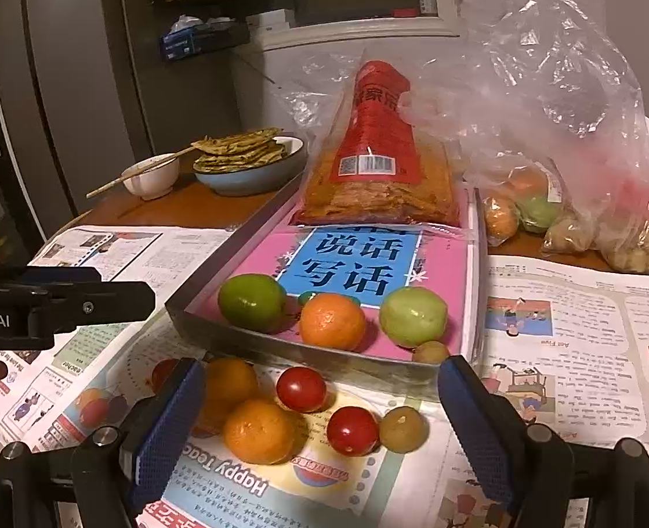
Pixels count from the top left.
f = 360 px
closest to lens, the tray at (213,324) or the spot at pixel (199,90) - the tray at (213,324)
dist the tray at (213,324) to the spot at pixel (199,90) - 1193 mm
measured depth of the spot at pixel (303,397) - 199 mm
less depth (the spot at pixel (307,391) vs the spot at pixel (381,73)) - the spot at pixel (307,391)
